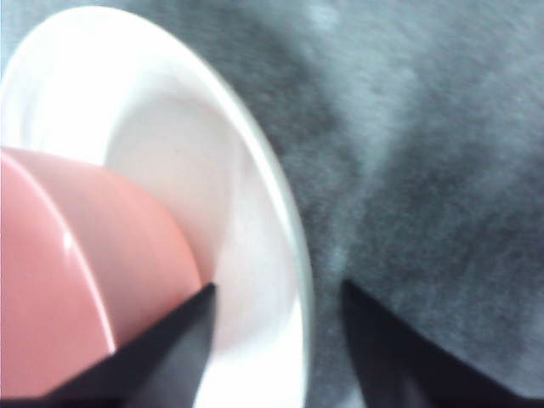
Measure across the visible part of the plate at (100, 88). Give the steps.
Actual size ≈ 16.5 cm
Edges: (47, 20), (308, 376)
Size in pixels = √((308 − 47)² + (376 − 20)²) = 441 px
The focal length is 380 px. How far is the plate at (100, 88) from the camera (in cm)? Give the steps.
Depth = focal length × actual size ÷ size in pixels = 380 × 16.5 ÷ 441 = 14.2 cm
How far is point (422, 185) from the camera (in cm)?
10.2
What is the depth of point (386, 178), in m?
0.11
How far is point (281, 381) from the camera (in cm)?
12.8
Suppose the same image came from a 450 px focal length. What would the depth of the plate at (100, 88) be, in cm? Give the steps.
Depth = focal length × actual size ÷ size in pixels = 450 × 16.5 ÷ 441 = 16.8 cm
